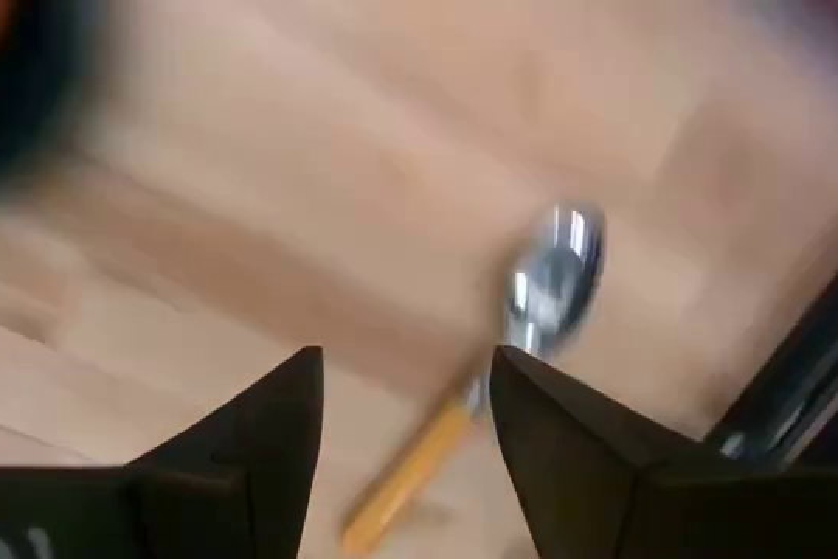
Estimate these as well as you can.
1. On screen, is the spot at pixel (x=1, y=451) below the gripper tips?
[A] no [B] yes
B
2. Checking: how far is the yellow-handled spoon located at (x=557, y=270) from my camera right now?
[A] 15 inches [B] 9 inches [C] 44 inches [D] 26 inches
B
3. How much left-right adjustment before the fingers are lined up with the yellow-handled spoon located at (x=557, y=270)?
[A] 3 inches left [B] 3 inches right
B
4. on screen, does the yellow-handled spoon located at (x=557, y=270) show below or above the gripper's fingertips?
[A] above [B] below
A
